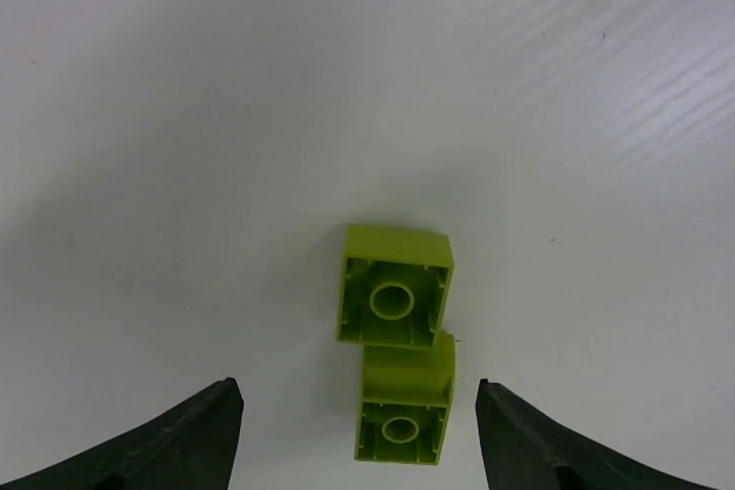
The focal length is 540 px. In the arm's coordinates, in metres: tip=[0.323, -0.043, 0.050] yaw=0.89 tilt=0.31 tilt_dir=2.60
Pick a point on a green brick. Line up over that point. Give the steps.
Green brick: at (395, 268)
Going straight down, the gripper lands at: (361, 348)
Offset right in the image ≈ 0.010 m
Offset up in the image ≈ 0.025 m
Image right, in the arm's axes = (cos(yaw), sin(yaw)) = (cos(0.89), sin(0.89)) = (0.629, 0.777)
Image up, in the arm's axes = (-sin(yaw), cos(yaw)) = (-0.777, 0.629)
Move = offset right × image right + offset up × image up = 0.010 × (0.629, 0.777) + 0.025 × (-0.777, 0.629) = (-0.013, 0.023) m
Goal = tip + move = (0.323, -0.043) + (-0.013, 0.023) = (0.310, -0.020) m
Length of the move = √((-0.013)² + 0.023²) = 0.026 m
Lined up already (within 0.02 m)? 0.026 ≥ 0.02, so no
